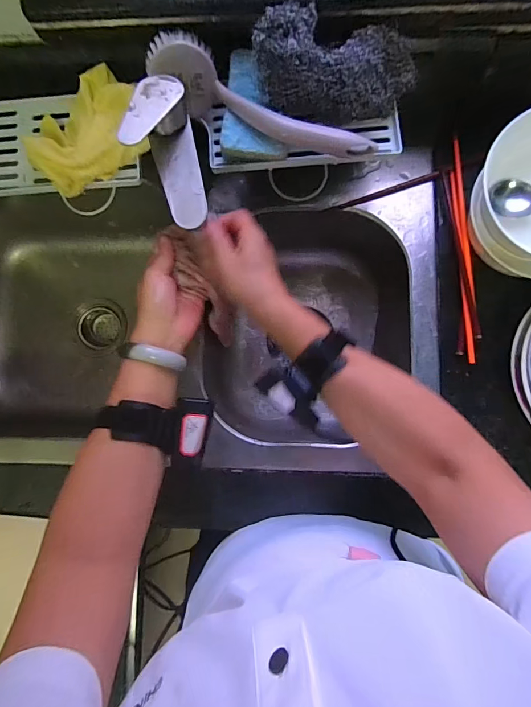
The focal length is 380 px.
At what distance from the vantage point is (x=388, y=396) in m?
0.310

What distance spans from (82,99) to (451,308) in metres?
0.485

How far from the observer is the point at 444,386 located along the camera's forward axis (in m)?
0.456

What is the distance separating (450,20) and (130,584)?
58.8 cm

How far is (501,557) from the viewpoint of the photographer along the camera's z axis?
218mm

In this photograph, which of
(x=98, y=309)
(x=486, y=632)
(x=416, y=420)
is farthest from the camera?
(x=98, y=309)

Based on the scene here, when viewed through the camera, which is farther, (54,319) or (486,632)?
(54,319)

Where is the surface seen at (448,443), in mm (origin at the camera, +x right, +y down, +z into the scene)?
(138, 68, 286)

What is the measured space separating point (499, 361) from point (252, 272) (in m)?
0.320

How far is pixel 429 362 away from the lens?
1.508 feet

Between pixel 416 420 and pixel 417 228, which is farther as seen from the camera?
pixel 417 228

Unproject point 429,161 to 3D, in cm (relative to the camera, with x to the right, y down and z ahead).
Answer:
(21.0, -24.7, 48.4)

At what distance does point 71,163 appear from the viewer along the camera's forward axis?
404 millimetres

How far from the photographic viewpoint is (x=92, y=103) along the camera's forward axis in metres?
0.415

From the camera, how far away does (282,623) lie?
0.209 m

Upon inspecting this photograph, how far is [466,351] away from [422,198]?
0.663 feet

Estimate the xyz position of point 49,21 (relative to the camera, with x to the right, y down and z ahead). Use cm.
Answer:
(-21.6, -33.2, 37.7)

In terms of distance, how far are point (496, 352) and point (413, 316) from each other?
0.106 metres

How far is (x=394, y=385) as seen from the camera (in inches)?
12.41

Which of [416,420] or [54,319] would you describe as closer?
[416,420]

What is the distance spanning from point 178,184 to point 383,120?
238mm

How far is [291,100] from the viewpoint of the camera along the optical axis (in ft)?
1.237

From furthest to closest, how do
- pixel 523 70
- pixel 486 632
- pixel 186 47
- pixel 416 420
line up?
pixel 523 70 > pixel 186 47 > pixel 416 420 > pixel 486 632
